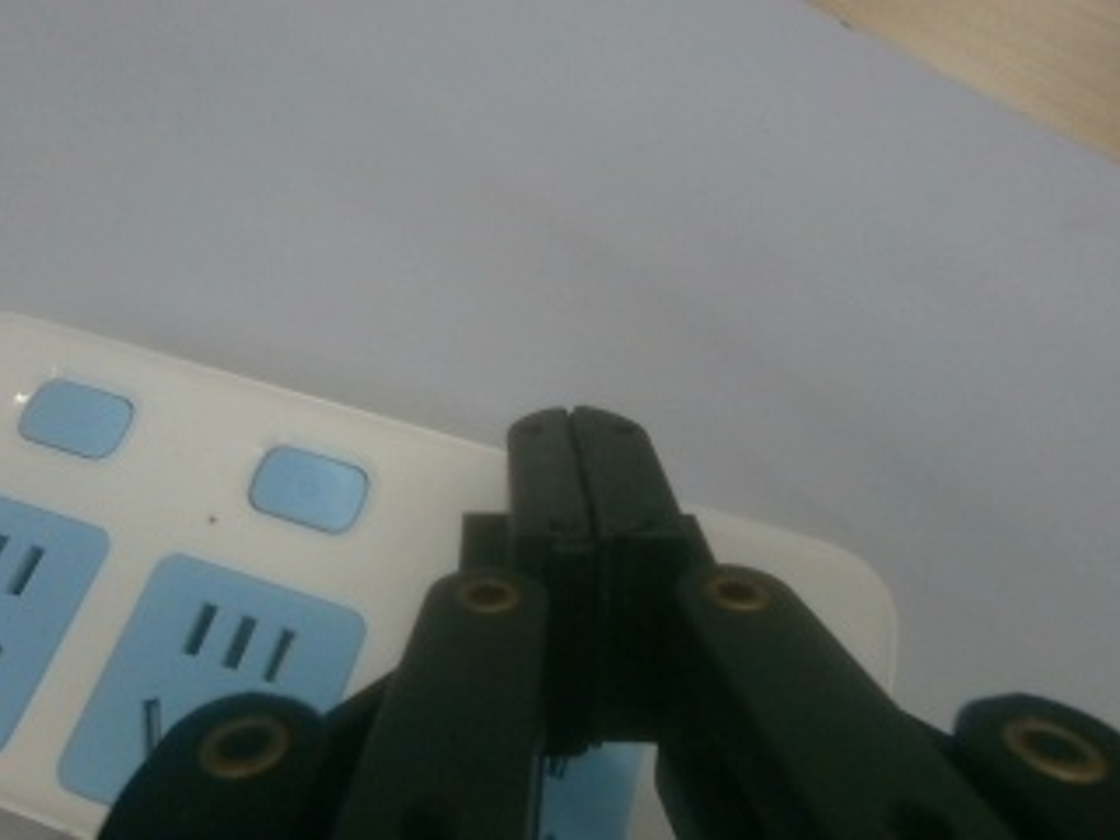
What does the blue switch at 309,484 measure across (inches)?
0.4 inches.
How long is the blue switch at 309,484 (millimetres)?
18 millimetres.
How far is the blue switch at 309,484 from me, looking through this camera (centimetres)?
12.1 centimetres.
